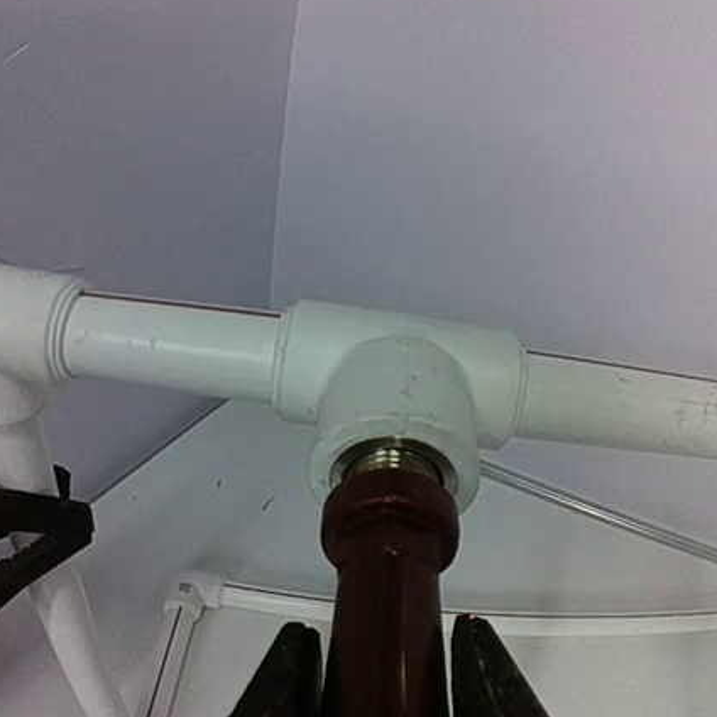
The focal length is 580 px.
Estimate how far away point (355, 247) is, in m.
0.713
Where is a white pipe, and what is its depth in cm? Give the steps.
Pixel: (180, 345)
Edges: (166, 387), (175, 303)
Size in the image = sqrt((175 - 166)^2 + (387 - 303)^2) = 84 px
Real size: about 2.4 cm
Distance from the camera = focal length * real size / size in the image = 580 * 2.4 / 84 = 16.6 cm
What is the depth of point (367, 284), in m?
0.727
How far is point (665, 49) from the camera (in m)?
0.470
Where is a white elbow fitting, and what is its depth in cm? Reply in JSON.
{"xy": [7, 354], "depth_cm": 14.9}
